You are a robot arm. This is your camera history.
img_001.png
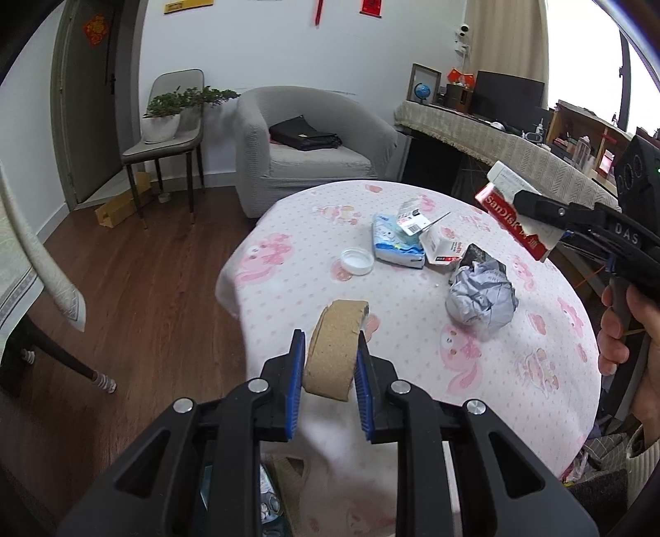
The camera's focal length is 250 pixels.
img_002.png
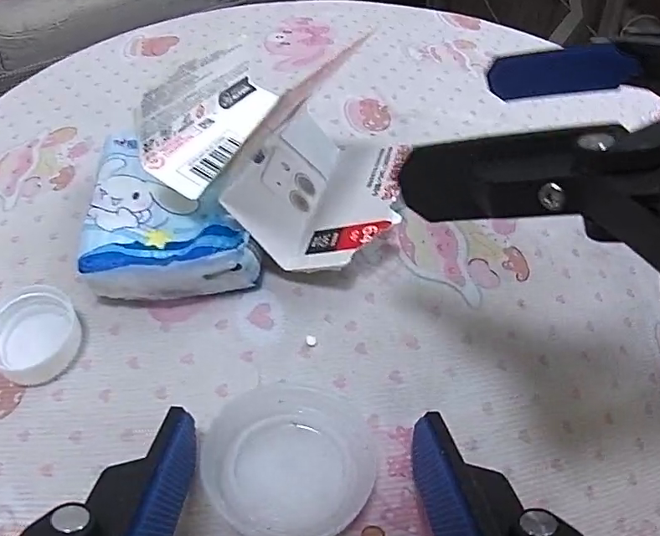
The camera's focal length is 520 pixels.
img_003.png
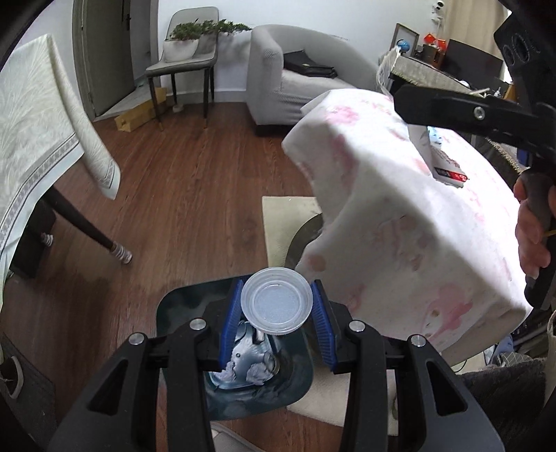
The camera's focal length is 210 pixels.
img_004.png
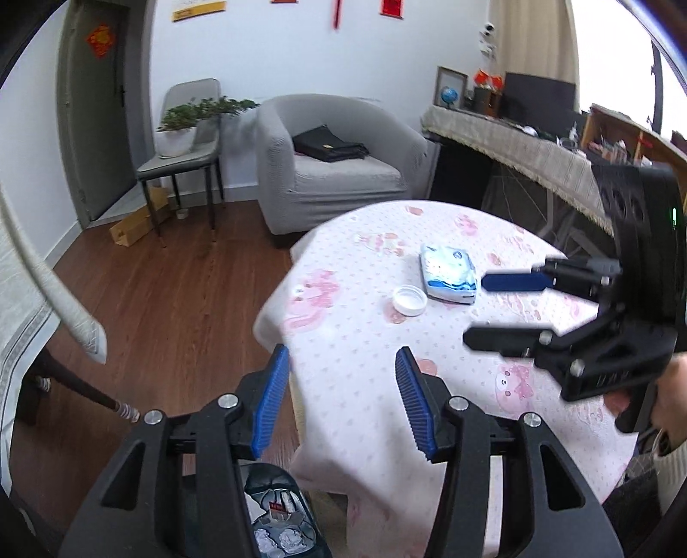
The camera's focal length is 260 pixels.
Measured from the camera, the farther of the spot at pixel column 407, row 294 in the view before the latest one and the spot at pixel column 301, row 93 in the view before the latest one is the spot at pixel column 301, row 93 in the view before the latest one.
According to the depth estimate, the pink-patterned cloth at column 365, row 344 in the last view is 19.6 cm from the camera.
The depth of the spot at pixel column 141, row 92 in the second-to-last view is 161.6 cm.
